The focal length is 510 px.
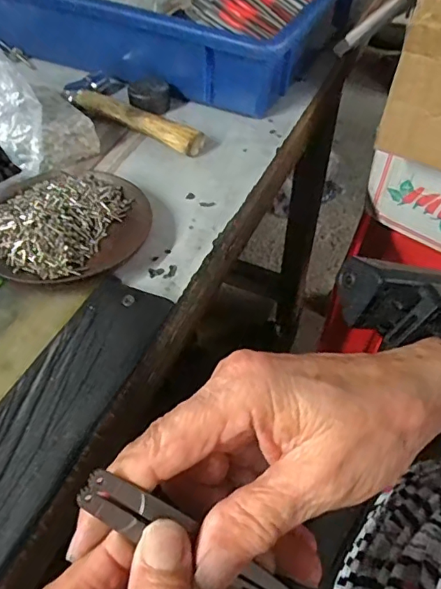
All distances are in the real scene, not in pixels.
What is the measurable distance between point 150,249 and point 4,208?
0.341 feet

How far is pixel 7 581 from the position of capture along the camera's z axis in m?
0.21

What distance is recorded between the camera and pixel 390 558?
0.900 feet

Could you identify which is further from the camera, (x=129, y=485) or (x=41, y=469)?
(x=41, y=469)

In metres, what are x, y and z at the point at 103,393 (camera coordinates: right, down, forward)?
(-0.060, 0.051, 0.263)

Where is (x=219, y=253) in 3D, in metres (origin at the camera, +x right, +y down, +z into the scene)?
(-0.001, -0.029, 0.359)

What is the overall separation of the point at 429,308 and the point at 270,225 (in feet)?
3.72

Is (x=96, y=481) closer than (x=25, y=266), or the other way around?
(x=96, y=481)

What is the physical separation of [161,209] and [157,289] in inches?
3.11

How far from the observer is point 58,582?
0.527ft

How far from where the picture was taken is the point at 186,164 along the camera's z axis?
0.41 metres

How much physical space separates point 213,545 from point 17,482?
10.8 cm

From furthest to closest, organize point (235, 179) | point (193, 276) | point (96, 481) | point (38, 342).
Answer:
1. point (235, 179)
2. point (193, 276)
3. point (38, 342)
4. point (96, 481)

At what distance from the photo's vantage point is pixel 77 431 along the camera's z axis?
247 mm

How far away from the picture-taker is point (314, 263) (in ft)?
4.15

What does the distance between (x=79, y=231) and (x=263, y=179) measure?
0.16m

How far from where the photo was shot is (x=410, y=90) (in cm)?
42.8

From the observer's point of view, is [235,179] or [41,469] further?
[235,179]

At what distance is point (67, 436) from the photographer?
0.806 ft

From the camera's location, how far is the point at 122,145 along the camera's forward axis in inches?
16.78

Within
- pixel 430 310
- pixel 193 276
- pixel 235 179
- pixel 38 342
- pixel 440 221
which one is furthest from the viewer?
pixel 440 221

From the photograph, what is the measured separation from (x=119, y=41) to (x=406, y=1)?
0.26 metres

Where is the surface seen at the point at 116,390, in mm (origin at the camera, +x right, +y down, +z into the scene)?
(-55, 50, 267)
